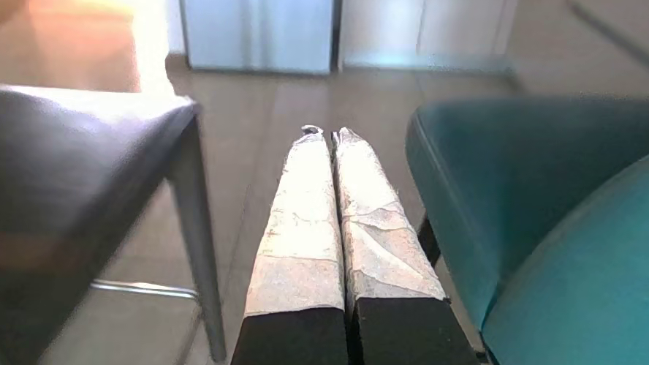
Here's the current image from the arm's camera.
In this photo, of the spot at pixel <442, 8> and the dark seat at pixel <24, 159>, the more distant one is the spot at pixel <442, 8>.
